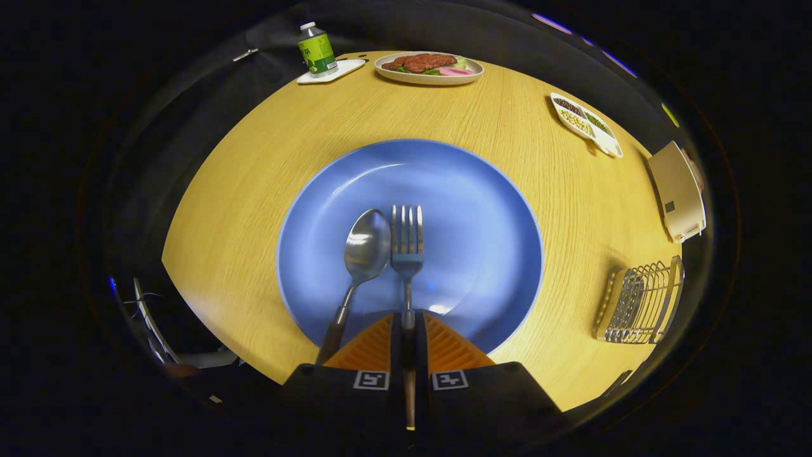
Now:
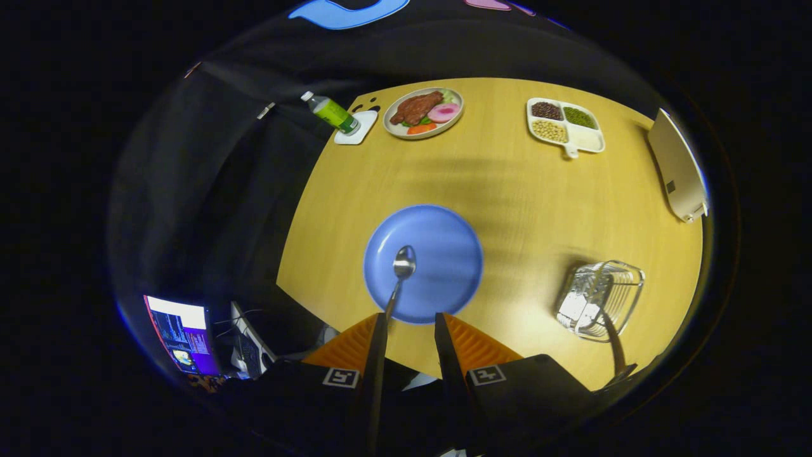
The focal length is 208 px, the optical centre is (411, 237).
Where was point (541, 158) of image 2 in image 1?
[569, 145]
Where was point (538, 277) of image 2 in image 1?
[584, 278]
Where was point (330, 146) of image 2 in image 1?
[287, 87]
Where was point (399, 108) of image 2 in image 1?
[397, 59]
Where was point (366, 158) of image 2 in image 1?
[336, 96]
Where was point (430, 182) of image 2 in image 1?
[429, 127]
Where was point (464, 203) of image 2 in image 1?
hidden
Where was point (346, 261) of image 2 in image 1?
[252, 233]
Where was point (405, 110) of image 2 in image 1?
[406, 59]
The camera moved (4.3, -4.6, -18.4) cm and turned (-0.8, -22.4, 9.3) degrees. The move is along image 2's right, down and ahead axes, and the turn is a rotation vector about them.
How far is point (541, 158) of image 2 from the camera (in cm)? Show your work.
In image 1: (569, 145)
Lens distortion: too large to triangulate
Depth by eye ≈ 29.4 cm
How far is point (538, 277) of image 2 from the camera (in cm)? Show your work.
In image 1: (584, 278)
Lens distortion: too large to triangulate
Depth by eye ≈ 25.7 cm
